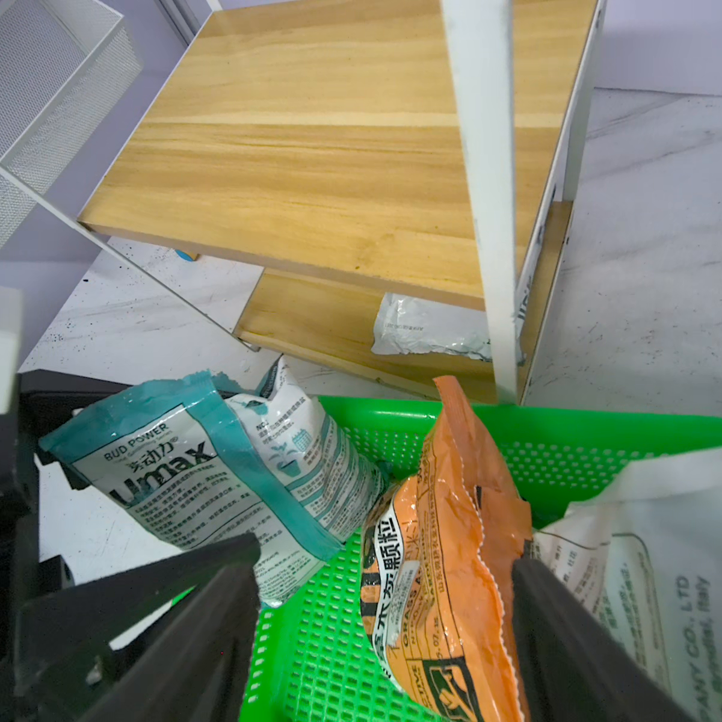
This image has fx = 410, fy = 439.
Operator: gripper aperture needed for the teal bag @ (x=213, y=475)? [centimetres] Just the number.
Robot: 9.5
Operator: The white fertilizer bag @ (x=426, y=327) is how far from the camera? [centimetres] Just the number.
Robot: 32.4
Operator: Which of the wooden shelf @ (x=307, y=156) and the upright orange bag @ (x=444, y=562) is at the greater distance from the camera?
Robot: wooden shelf
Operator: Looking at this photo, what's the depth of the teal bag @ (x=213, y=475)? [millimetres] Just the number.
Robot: 219
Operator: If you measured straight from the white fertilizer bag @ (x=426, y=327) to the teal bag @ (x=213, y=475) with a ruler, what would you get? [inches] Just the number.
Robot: 7.3
